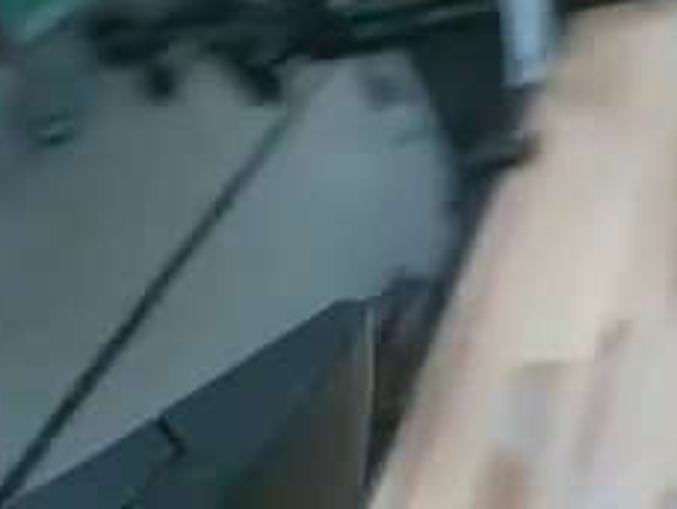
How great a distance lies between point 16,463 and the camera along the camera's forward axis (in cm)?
206.0

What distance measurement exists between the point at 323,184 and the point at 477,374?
1.918m

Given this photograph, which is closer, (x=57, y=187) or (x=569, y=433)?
(x=569, y=433)

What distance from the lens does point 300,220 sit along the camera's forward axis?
2320 mm

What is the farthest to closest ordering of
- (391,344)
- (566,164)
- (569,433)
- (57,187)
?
(57,187) → (566,164) → (391,344) → (569,433)

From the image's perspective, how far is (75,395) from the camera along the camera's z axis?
2168mm

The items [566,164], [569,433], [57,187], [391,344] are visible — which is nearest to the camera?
[569,433]

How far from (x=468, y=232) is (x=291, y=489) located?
54.5 cm

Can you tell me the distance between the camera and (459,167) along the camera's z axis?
2.216ft

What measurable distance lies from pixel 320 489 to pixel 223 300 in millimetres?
2133

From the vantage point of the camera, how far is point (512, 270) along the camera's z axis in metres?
0.565

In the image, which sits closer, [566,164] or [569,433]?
[569,433]

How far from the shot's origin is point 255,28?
786 millimetres

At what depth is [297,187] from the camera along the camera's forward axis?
246.1 cm

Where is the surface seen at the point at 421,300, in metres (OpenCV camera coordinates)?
(0.049, 0.026, 0.556)

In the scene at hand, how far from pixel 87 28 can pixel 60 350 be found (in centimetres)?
164.6

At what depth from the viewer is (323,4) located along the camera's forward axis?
93.7 cm

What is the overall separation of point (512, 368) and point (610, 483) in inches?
3.80

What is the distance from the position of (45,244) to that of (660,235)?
2.486 m

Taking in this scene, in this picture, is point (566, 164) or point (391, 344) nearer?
point (391, 344)

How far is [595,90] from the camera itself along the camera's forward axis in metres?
0.681

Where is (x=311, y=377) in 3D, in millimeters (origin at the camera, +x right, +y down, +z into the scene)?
(-2, 11, 86)

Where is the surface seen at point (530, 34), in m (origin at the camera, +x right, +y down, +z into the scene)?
(0.154, -0.176, 0.746)
